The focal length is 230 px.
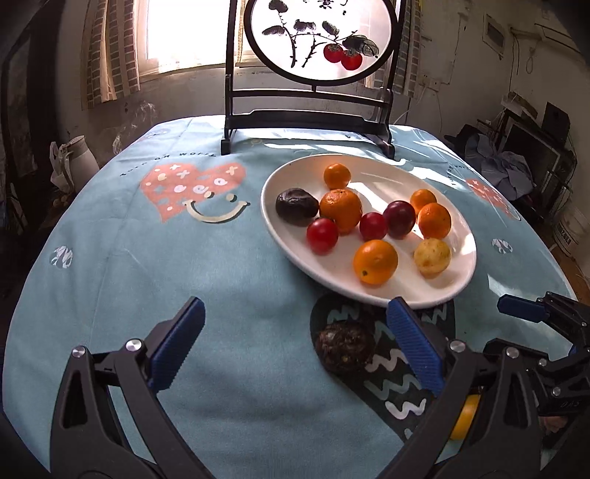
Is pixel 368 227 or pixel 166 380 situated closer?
pixel 166 380

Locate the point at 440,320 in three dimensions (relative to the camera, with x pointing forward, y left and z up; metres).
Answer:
(0.173, -0.139, -0.083)

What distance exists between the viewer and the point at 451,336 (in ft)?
0.52

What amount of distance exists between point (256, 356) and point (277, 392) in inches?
1.21

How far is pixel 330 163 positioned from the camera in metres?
0.32

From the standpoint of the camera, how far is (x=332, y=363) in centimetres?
13.4

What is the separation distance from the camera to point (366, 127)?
0.46 meters

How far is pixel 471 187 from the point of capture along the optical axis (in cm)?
36.8

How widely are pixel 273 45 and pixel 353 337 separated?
0.49 meters

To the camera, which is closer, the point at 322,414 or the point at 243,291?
the point at 322,414

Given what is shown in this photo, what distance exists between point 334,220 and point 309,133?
0.34 meters

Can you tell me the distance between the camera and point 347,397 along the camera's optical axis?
12.6 centimetres

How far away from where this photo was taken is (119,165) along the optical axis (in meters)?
0.31

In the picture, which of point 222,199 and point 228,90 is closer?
point 222,199

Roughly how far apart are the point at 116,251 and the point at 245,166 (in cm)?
21.8

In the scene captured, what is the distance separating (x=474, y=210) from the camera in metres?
0.30

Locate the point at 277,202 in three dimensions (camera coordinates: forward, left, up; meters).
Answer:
(0.232, 0.018, 0.032)

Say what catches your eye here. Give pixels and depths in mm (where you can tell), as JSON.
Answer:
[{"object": "white jug", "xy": [79, 157]}, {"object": "light blue patterned cloth", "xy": [129, 257], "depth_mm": 184}, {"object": "white oval plate", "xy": [460, 239], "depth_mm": 223}, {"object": "dark rough fruit", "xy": [345, 346], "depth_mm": 139}, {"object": "round painted screen", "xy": [321, 37]}]
